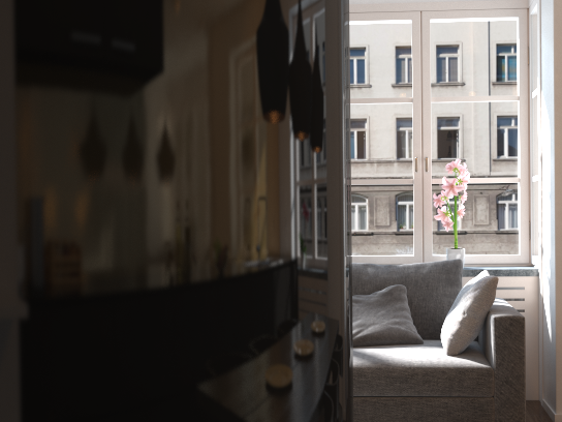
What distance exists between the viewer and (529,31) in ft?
19.0

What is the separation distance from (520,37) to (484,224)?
2090 inches

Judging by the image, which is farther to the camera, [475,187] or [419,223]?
[475,187]

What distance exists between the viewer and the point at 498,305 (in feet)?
15.8

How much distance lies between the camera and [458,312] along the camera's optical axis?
4658 millimetres

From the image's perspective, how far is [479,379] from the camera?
436 centimetres

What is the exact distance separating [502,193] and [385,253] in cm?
856

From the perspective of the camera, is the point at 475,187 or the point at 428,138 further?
the point at 475,187

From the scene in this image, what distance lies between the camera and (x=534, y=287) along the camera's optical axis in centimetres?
550

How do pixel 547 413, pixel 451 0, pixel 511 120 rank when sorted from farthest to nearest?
pixel 511 120, pixel 451 0, pixel 547 413

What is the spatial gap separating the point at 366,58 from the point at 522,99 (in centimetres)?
5612

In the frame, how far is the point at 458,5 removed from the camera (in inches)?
232

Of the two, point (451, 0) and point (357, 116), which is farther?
point (357, 116)

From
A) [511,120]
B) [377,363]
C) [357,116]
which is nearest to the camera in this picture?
[377,363]

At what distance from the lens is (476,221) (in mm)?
57833

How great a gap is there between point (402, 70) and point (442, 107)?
3669 mm

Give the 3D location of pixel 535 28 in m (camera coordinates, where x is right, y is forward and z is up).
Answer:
(4.15, 14.67, 2.97)

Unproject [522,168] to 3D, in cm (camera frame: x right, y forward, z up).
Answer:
(156, 583, 28)

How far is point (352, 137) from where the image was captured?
200 feet

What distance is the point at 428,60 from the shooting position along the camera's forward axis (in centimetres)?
591

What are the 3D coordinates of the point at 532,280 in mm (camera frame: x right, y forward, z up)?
(1546, 5505, -428)

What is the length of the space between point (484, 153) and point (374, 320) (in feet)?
179

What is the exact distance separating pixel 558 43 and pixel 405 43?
185 feet
